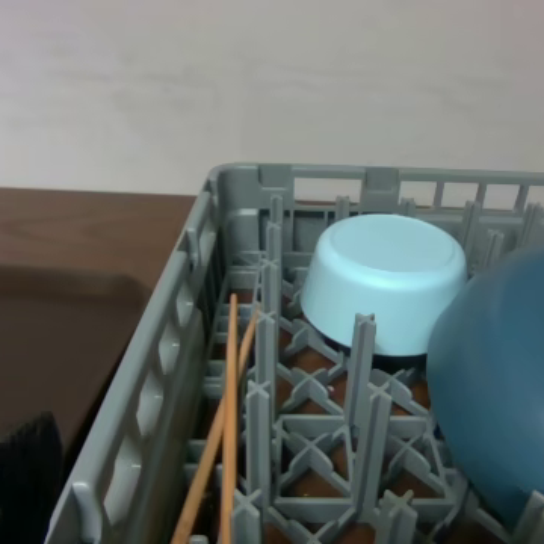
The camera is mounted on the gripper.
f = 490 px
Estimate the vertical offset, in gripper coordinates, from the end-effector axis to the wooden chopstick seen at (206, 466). 12.9cm down
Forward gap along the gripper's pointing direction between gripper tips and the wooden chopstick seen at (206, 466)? 11.9cm
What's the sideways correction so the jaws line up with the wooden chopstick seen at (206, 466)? 5.7cm to the left
